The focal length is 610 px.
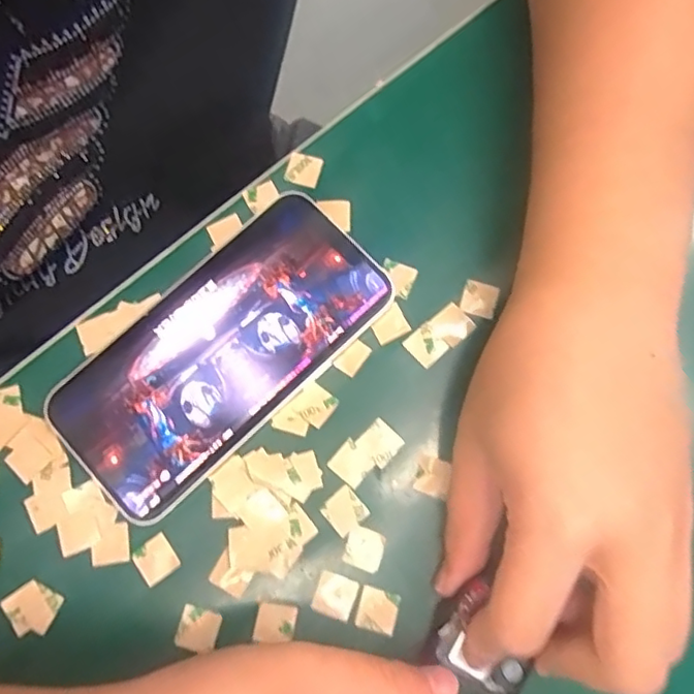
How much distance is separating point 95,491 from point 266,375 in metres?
0.09

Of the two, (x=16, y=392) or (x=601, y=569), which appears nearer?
(x=601, y=569)

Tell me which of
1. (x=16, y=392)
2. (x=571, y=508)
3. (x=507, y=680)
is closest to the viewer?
(x=571, y=508)

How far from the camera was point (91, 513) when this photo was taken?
249 millimetres

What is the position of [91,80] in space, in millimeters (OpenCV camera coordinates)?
(-94, -98, 224)

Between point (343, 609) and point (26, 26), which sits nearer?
point (26, 26)

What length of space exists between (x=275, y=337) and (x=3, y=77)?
0.13 m

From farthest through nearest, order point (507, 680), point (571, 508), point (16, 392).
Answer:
1. point (16, 392)
2. point (507, 680)
3. point (571, 508)

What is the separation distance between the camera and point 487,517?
0.22 metres

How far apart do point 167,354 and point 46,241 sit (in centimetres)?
7.5

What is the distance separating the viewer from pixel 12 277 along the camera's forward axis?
260 millimetres

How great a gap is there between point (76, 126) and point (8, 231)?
0.05 metres

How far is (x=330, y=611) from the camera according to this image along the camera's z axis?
0.788 ft

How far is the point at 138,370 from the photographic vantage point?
25.6cm

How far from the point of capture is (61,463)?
254 mm

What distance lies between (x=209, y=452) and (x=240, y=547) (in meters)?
0.04

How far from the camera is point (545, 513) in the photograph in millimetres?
181

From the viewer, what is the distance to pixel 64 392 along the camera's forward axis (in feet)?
0.83

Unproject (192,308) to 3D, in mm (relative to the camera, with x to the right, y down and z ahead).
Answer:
(-66, -17, 262)

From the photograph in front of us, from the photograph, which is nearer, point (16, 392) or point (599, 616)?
point (599, 616)

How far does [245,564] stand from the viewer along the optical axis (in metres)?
0.24

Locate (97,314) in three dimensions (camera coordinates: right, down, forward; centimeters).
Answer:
(-11.0, -1.4, 26.9)

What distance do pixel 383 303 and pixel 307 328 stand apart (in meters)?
0.03
